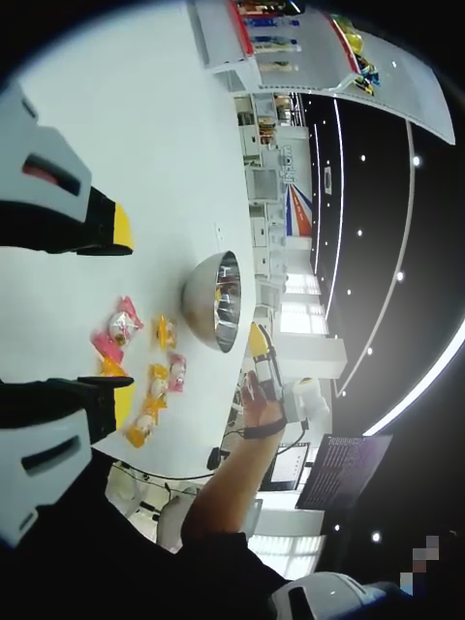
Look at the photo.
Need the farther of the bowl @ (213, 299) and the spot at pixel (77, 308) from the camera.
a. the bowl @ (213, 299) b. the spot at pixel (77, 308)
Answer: a
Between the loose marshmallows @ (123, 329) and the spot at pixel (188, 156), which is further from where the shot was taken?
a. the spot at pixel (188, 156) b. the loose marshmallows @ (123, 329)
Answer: a
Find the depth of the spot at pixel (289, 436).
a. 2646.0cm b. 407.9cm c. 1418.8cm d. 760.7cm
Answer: b
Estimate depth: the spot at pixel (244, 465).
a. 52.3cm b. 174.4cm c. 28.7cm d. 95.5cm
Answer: c
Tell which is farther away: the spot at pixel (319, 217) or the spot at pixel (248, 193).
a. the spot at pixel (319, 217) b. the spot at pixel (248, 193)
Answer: a
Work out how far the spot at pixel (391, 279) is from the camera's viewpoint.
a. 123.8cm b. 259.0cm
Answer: b
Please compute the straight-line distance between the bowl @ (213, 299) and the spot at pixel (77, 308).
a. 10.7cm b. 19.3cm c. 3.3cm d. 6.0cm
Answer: b
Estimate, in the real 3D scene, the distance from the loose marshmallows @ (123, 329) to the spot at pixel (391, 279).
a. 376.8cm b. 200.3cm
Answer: a
